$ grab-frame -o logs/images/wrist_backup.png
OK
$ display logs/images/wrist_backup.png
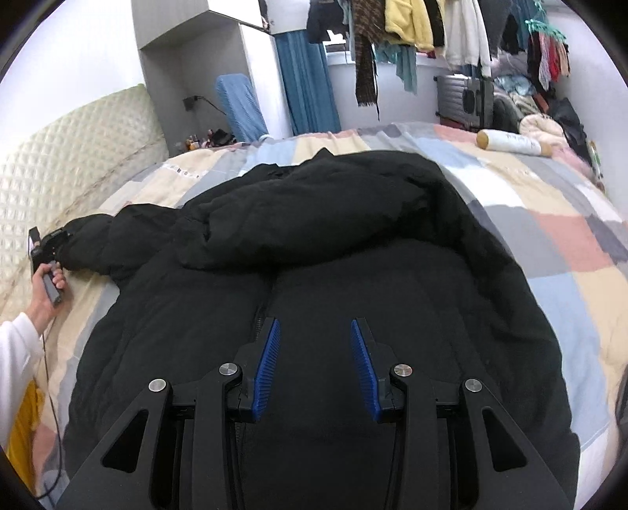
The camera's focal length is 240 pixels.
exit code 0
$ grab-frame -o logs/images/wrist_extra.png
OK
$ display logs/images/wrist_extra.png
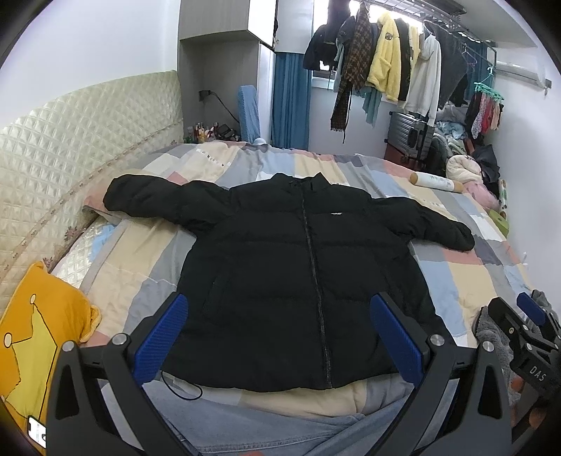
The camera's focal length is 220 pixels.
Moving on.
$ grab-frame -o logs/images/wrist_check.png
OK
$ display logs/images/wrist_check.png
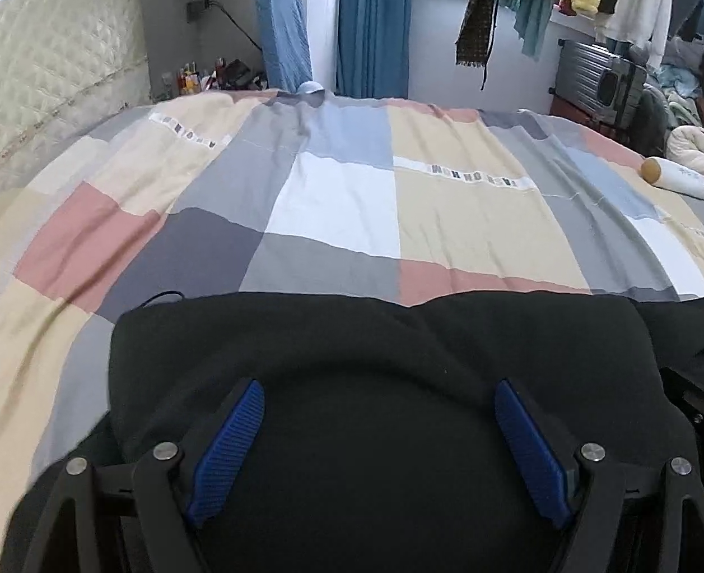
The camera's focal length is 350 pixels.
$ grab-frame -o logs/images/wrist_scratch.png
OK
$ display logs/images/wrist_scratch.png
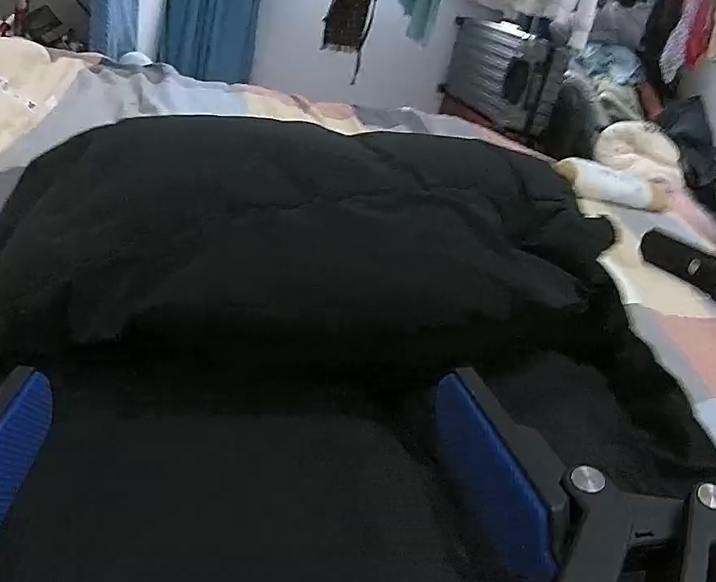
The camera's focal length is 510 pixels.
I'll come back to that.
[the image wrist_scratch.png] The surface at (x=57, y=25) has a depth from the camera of 947 millimeters.
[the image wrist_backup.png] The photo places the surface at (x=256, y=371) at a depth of 80 millimeters.
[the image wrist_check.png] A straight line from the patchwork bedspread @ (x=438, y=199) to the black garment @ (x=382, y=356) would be 376 millimeters long.
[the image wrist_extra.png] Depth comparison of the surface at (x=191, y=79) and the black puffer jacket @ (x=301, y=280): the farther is the surface at (x=191, y=79).
